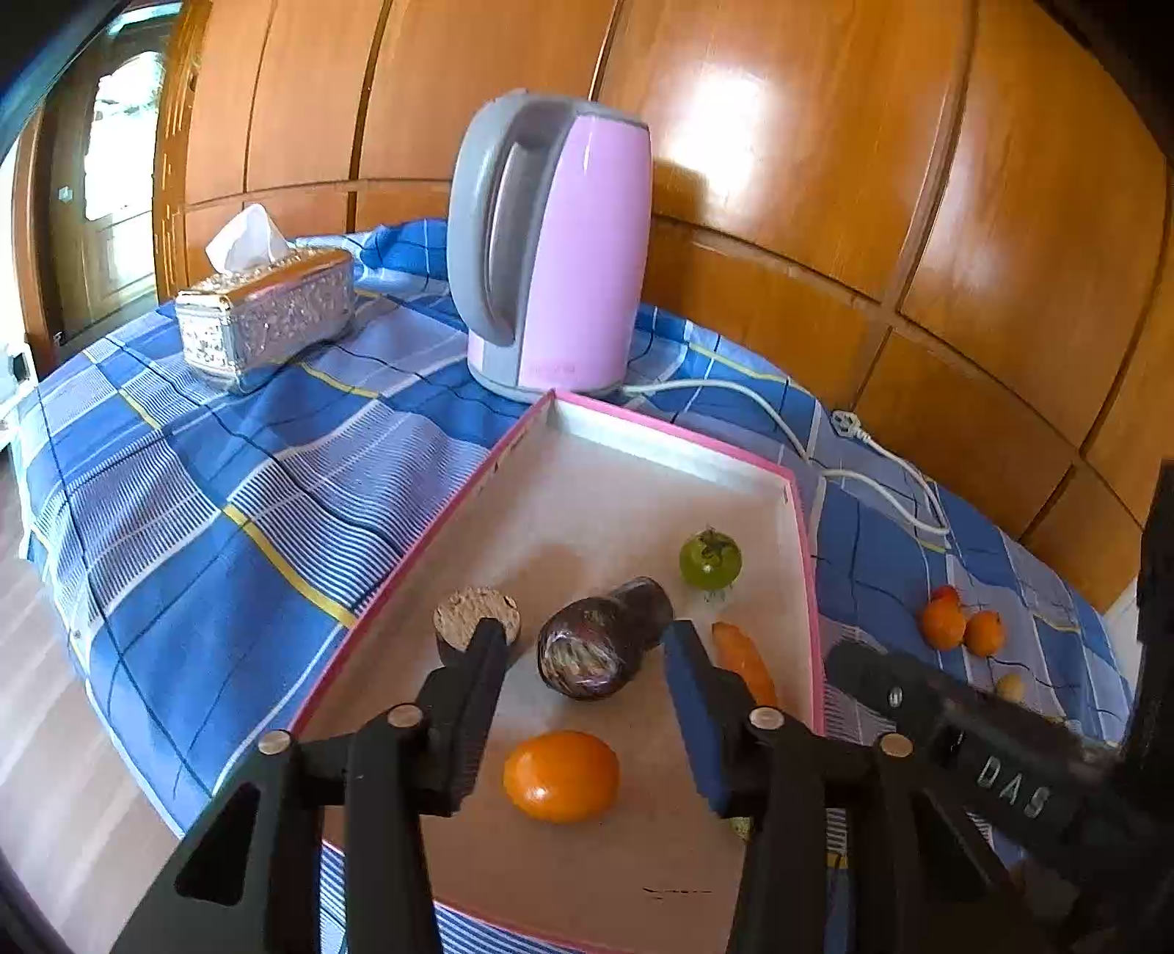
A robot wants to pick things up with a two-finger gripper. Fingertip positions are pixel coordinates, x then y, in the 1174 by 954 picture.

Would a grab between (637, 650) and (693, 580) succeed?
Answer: No

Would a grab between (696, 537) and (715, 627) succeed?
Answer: Yes

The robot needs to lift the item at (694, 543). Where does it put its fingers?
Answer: [[655, 532], [749, 630]]

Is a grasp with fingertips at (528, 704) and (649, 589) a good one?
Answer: Yes

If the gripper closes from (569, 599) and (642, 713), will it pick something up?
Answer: Yes

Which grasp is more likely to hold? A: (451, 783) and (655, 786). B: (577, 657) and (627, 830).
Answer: A

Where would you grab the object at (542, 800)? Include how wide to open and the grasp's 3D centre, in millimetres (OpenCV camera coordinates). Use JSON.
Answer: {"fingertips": [[544, 724], [572, 853]], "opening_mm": 54, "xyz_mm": [-9, 101, 142]}

